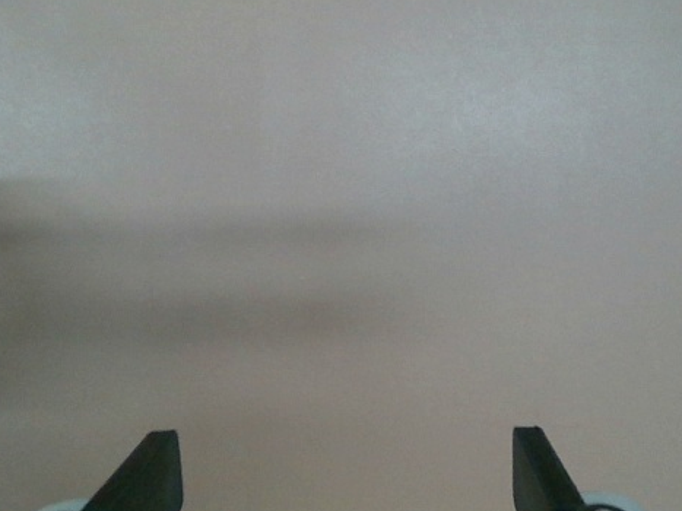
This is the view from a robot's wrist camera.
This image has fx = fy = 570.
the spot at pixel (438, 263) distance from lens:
588 millimeters.
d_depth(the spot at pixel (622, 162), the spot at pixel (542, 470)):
426 millimeters.
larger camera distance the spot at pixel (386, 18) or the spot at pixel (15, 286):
The spot at pixel (15, 286).
